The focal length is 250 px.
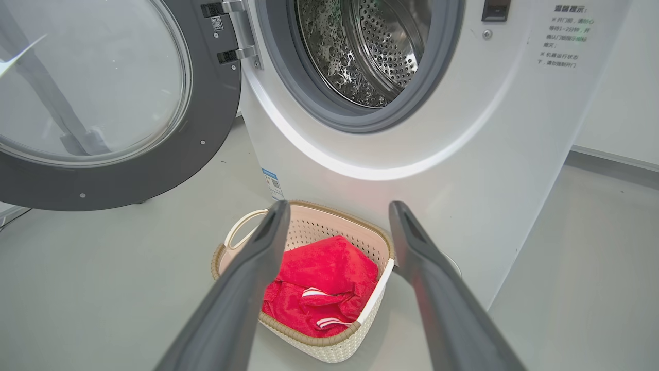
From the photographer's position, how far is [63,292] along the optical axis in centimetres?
57.9

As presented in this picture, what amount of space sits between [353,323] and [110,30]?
1.641ft

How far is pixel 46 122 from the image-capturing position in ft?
1.030

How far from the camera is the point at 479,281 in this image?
0.389 meters

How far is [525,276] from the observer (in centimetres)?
49.8

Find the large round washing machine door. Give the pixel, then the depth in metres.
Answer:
[97,97], 0.339 metres

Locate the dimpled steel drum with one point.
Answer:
(381, 47)

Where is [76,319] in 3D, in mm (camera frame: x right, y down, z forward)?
(-546, 249, 521)

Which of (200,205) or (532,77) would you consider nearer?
(532,77)

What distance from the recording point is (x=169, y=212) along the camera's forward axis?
0.806 m

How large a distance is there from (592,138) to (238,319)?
3.185 feet

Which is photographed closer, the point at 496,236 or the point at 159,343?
the point at 496,236

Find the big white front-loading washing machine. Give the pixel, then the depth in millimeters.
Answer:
[463, 155], 296 millimeters

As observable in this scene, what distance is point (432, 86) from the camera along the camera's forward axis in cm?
29.5

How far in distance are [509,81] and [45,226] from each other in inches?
49.82

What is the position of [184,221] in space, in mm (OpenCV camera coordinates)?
(-439, 53, 760)

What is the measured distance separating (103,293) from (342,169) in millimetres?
625

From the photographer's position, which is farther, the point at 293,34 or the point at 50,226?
the point at 50,226

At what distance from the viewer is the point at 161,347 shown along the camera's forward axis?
46.1 cm

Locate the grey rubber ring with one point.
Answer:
(288,78)

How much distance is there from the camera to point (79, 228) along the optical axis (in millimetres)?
773
